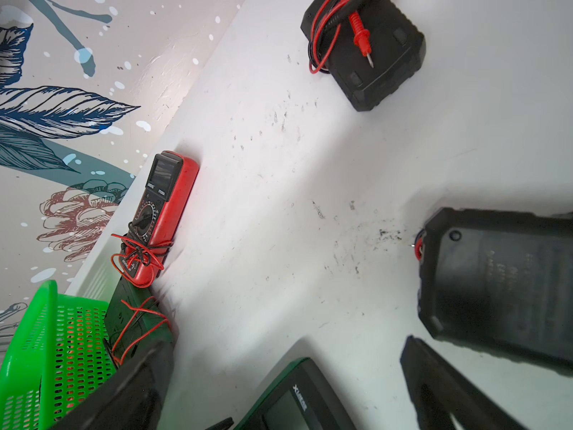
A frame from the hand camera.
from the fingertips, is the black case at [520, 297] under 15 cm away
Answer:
Yes
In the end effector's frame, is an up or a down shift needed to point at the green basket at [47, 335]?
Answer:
Down
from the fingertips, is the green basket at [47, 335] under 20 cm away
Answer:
No
